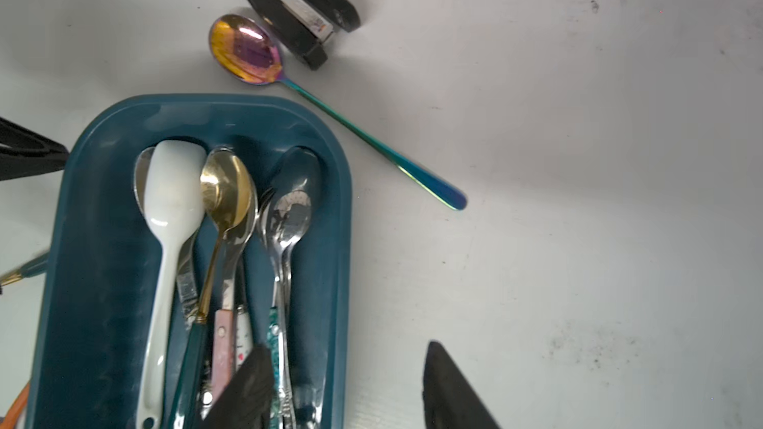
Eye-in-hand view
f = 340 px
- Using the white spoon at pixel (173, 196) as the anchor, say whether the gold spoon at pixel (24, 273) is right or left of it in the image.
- Left
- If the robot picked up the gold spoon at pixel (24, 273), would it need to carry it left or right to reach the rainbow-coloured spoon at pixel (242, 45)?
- Right
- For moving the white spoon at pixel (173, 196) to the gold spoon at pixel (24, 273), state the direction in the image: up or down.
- Down
